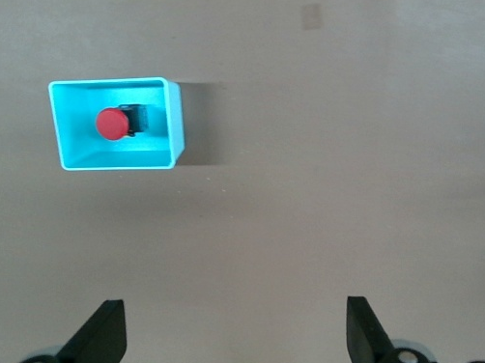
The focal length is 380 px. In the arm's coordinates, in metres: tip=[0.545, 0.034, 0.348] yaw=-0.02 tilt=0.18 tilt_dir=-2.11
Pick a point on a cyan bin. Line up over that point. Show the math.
Cyan bin: at (173, 123)
Spot straight below the gripper: (277, 148)
Error right in the picture ≈ -0.125 m
Error up in the picture ≈ 0.042 m
Picture right, in the arm's axes = (cos(yaw), sin(yaw)) = (cos(-0.02), sin(-0.02)) = (1.000, -0.020)
Picture up, in the arm's axes = (-sin(yaw), cos(yaw)) = (0.020, 1.000)
Move = error right × picture right + error up × picture up = -0.125 × (1.000, -0.020) + 0.042 × (0.020, 1.000) = (-0.124, 0.045) m
Target = tip + move = (0.545, 0.034) + (-0.124, 0.045) = (0.421, 0.079) m
Length of the move = √((-0.124)² + 0.045²) = 0.132 m
Lined up already (within 0.02 m)? 0.132 ≥ 0.02, so no
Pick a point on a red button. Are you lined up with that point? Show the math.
Red button: at (112, 124)
Spot straight below the gripper: (277, 148)
Error right in the picture ≈ -0.190 m
Error up in the picture ≈ 0.044 m
Picture right, in the arm's axes = (cos(yaw), sin(yaw)) = (cos(-0.02), sin(-0.02)) = (1.000, -0.020)
Picture up, in the arm's axes = (-sin(yaw), cos(yaw)) = (0.020, 1.000)
Move = error right × picture right + error up × picture up = -0.190 × (1.000, -0.020) + 0.044 × (0.020, 1.000) = (-0.189, 0.048) m
Target = tip + move = (0.545, 0.034) + (-0.189, 0.048) = (0.356, 0.082) m
Length of the move = √((-0.189)² + 0.048²) = 0.195 m
Lined up (within 0.02 m)? 0.195 ≥ 0.02, so no
